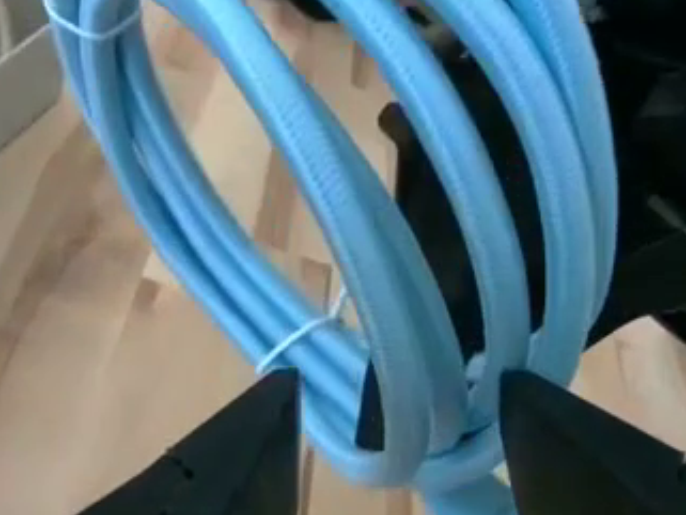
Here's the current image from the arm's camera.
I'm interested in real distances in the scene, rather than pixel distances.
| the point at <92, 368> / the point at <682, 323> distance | 21.9 cm |
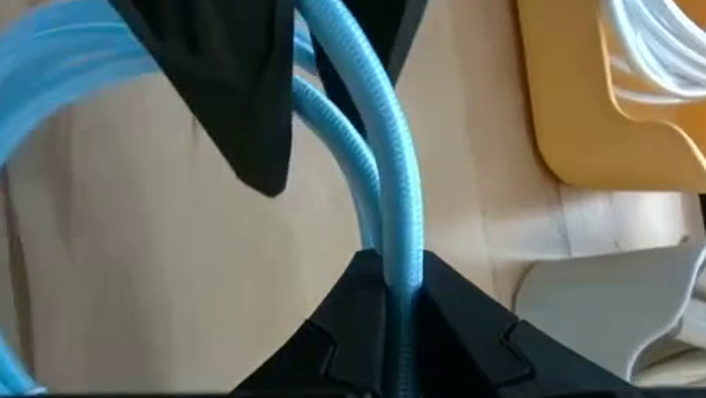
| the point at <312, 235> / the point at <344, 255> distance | 1.5 cm |
